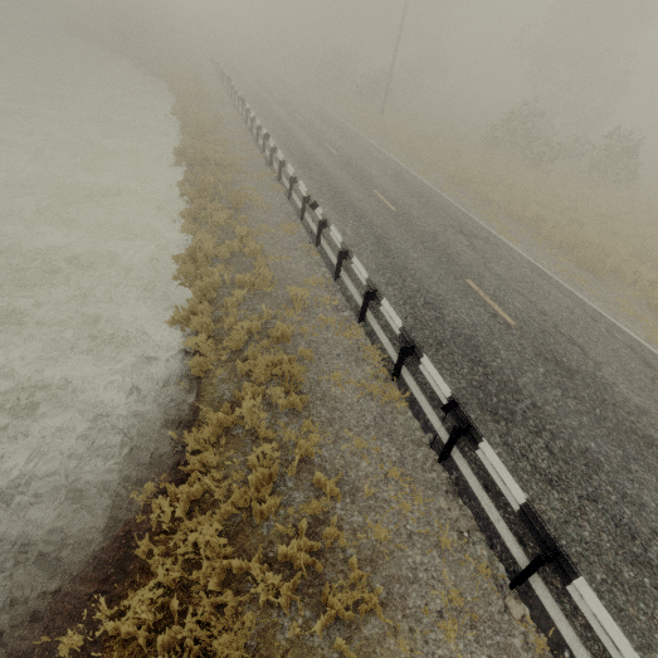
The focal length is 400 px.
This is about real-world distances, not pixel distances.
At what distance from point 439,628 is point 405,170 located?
2039 cm

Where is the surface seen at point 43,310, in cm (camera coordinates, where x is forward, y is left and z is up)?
(942, 656, 41)

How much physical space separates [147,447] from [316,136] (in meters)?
21.8

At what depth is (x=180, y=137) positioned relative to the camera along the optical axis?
21.5 m

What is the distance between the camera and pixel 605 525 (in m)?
5.93

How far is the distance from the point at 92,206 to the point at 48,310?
634cm

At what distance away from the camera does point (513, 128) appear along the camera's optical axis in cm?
2785

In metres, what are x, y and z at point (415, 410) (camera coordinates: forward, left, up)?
(7.57, -1.66, -1.57)

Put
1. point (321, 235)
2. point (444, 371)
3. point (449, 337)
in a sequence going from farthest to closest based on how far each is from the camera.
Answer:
point (321, 235) > point (449, 337) > point (444, 371)

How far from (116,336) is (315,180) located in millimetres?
11439

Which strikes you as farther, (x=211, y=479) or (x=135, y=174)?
(x=135, y=174)

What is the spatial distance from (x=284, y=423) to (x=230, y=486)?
145 cm

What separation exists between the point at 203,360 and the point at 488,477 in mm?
5559

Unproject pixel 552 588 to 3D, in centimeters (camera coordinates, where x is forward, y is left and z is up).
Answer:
(516, -299, -346)

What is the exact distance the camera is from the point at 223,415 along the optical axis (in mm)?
6663

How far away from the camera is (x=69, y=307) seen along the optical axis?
9597mm

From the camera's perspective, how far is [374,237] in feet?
44.2

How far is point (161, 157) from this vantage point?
19282 millimetres

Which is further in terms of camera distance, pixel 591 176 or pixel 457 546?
pixel 591 176

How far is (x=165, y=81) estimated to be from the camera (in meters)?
33.6

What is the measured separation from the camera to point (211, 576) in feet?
15.9

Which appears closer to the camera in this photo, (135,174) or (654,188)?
(135,174)

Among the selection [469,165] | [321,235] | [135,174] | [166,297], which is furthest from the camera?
[469,165]
